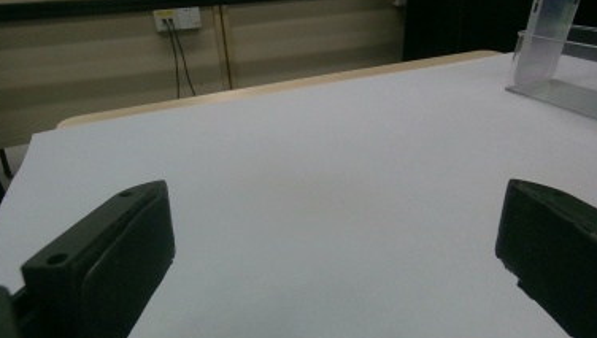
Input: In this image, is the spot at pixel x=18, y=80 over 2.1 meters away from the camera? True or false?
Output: false
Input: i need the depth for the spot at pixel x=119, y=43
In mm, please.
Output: ~1290 millimeters
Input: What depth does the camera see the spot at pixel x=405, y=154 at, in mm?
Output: ~321 millimeters
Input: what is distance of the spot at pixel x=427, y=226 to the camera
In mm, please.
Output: ~237 millimeters
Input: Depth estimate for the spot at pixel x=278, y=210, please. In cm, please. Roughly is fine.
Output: ~26 centimeters
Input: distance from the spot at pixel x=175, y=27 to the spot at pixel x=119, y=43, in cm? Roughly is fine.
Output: ~21 centimeters
